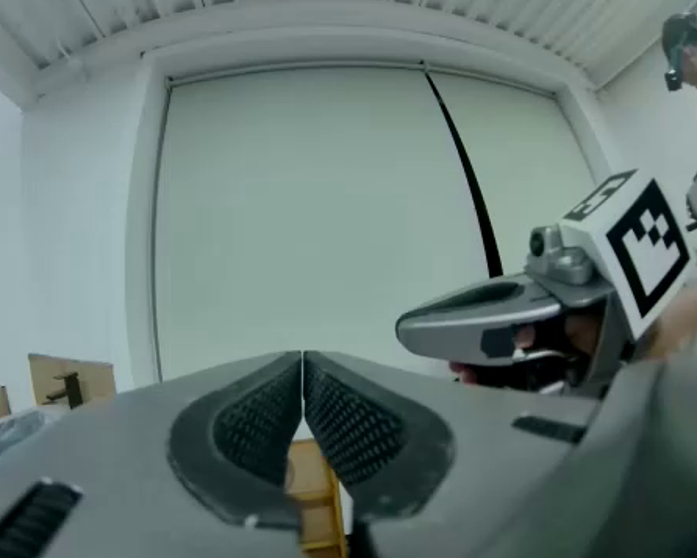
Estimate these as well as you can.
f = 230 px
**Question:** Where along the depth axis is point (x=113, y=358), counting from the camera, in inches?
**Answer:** I'd estimate 25.4 inches.

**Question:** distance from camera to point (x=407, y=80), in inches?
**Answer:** Estimated at 51.0 inches.

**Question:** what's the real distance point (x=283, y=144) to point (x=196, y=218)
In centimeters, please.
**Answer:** The distance is about 58.5 centimeters.

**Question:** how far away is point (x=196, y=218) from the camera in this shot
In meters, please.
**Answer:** About 0.915 meters.

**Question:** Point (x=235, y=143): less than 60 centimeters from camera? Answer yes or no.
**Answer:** No

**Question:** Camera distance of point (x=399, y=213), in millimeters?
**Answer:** I'd say 1173 millimeters.

